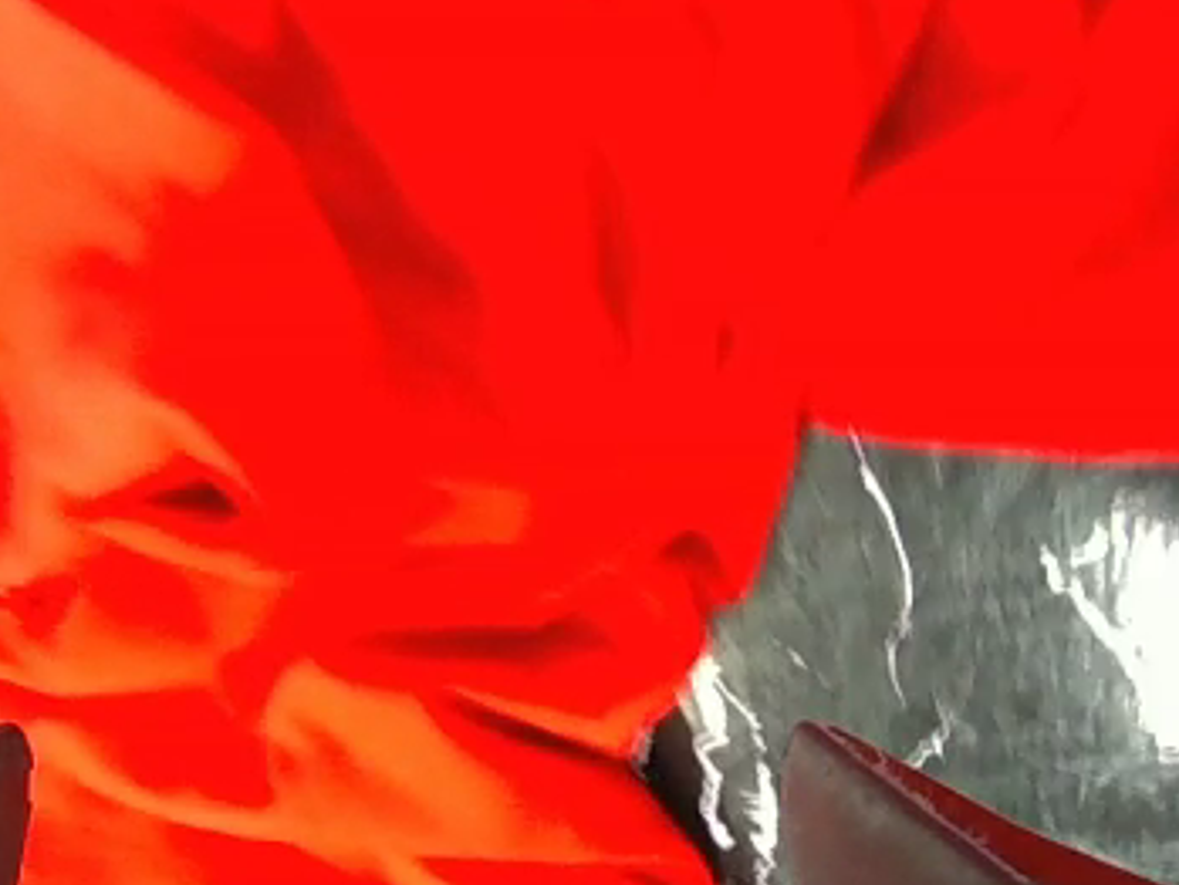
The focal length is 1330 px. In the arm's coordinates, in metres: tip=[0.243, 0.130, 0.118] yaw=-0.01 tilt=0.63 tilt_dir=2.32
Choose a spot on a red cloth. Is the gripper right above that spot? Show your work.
Red cloth: at (376, 180)
Where the gripper would land: (682, 465)
Error right in the picture ≈ -0.060 m
Error up in the picture ≈ 0.046 m
Picture right, in the arm's axes = (cos(yaw), sin(yaw)) = (cos(-0.01), sin(-0.01)) = (1.000, -0.010)
Picture up, in the arm's axes = (-sin(yaw), cos(yaw)) = (0.010, 1.000)
Move = error right × picture right + error up × picture up = -0.060 × (1.000, -0.010) + 0.046 × (0.010, 1.000) = (-0.060, 0.047) m
Goal = tip + move = (0.243, 0.130) + (-0.060, 0.047) = (0.183, 0.177) m
Distance to move = √((-0.060)² + 0.047²) = 0.076 m
Lined up (within 0.02 m)? 0.076 ≥ 0.02, so no
